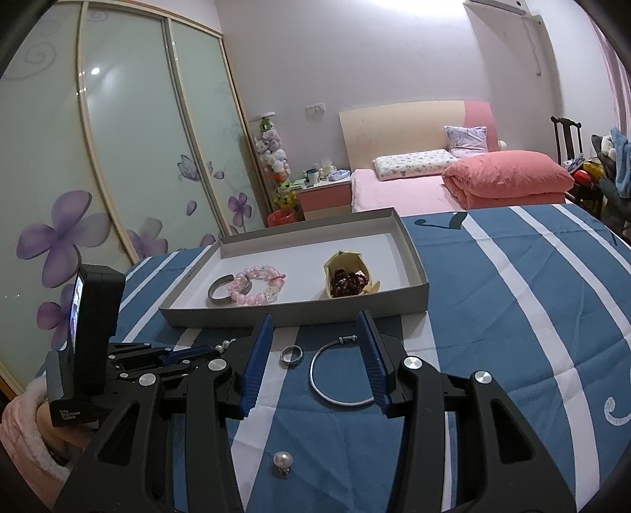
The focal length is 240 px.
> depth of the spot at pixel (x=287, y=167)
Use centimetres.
209.9
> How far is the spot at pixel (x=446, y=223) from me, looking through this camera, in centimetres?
35.8
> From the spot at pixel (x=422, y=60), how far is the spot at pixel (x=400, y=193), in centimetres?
142.7
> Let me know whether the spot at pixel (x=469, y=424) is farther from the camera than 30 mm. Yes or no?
Yes
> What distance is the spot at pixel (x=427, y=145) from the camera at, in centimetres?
181.3
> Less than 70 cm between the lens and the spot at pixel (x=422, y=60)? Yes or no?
No
